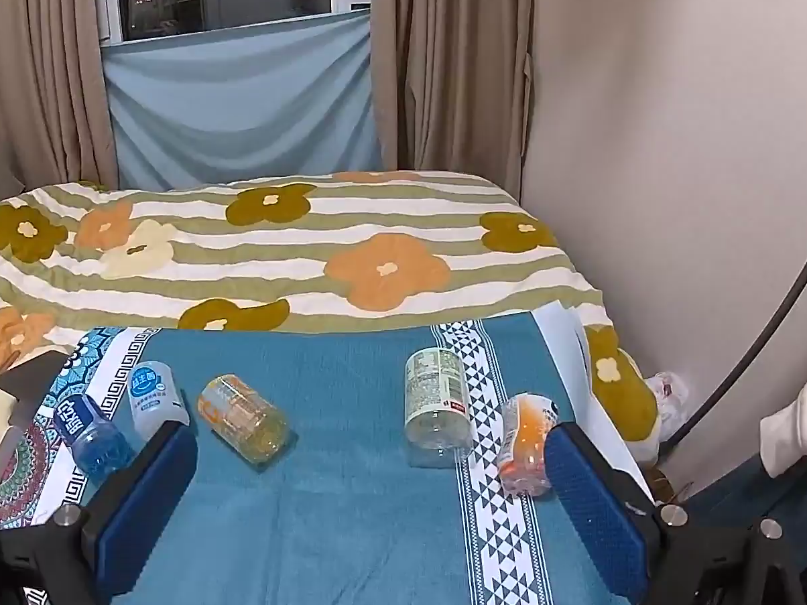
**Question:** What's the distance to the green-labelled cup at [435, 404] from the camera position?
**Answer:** around 36.0 cm

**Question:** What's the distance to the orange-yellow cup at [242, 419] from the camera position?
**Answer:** around 35.6 cm

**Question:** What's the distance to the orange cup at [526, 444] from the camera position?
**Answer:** around 32.9 cm

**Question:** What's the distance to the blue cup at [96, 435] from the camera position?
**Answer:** around 32.9 cm

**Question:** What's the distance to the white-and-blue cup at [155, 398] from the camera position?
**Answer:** around 36.7 cm

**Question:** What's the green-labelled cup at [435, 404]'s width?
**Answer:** around 5.9 cm

